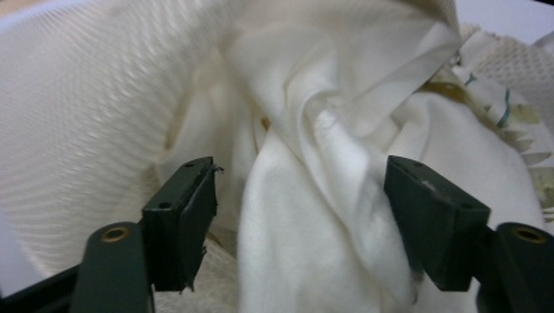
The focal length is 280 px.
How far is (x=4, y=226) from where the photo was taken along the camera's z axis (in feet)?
0.579

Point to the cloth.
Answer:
(314, 196)

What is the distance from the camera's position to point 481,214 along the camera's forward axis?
0.063 metres

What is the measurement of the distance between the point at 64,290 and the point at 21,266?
15.3 cm

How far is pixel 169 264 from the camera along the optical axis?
67 millimetres

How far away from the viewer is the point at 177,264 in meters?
0.067

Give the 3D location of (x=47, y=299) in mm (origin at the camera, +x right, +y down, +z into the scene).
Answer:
(-46, 29, 57)

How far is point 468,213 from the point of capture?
2.49 inches

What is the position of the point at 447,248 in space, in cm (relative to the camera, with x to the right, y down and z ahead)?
(3.9, 2.1, 6.5)

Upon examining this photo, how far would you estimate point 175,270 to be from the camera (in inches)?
2.62

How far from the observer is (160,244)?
67 millimetres

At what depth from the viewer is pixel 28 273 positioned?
161mm
